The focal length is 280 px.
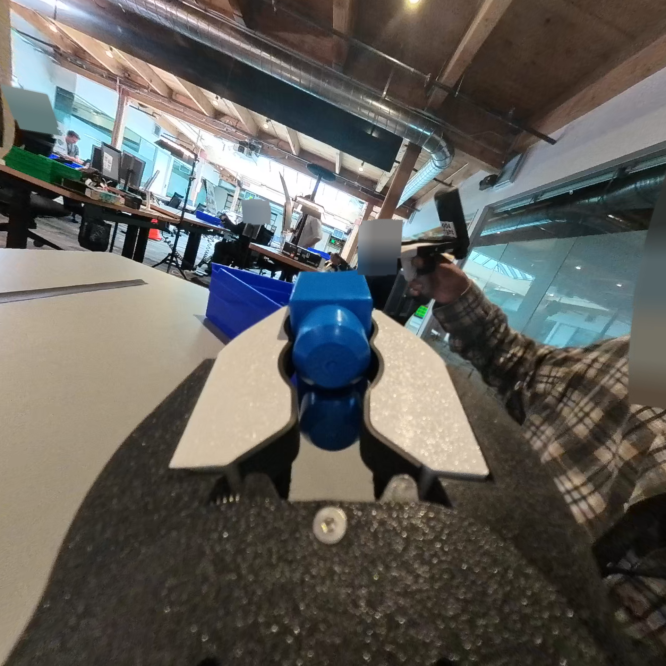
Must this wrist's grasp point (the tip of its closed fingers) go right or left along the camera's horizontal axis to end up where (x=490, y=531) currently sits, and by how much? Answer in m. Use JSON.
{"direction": "right", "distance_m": 0.030}

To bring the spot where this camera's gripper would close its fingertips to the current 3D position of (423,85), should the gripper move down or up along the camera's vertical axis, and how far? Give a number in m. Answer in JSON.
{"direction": "up", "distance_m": 2.984}

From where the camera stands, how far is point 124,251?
111.84 inches

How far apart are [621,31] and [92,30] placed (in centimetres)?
587.8

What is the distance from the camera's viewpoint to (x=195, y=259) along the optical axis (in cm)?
452.9

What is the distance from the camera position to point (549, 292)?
2411mm

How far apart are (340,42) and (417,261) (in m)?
3.951

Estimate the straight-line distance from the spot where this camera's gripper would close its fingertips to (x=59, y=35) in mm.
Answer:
8698

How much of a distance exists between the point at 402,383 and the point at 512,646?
5.5 centimetres

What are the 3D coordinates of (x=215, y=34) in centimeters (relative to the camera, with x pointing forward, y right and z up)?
(310.0, -130.3, 331.5)

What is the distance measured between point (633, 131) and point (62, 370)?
11.047 ft

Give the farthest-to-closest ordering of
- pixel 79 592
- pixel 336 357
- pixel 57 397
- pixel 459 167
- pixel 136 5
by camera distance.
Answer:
pixel 459 167
pixel 136 5
pixel 57 397
pixel 336 357
pixel 79 592

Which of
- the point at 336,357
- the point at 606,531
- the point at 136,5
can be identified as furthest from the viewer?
the point at 136,5

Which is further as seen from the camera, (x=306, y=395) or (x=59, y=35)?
(x=59, y=35)

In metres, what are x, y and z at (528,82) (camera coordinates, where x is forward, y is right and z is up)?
(2.917, 2.041, 2.613)

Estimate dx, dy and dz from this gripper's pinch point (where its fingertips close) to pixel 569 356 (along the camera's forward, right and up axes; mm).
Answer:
(291, 368, -47)

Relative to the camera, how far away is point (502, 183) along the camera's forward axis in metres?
3.541

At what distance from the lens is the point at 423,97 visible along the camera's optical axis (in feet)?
11.429

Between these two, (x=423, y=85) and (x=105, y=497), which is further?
(x=423, y=85)

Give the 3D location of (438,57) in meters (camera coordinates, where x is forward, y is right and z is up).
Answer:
(3.034, 1.151, 2.989)

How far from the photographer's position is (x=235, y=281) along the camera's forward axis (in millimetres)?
477

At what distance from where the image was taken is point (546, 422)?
1.281 ft

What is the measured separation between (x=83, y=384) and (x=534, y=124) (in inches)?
184.90

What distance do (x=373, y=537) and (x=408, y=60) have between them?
4.534 metres

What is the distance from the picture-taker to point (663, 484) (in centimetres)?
24.4

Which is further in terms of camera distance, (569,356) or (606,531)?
(569,356)

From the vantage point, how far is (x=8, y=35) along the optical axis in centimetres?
28.7
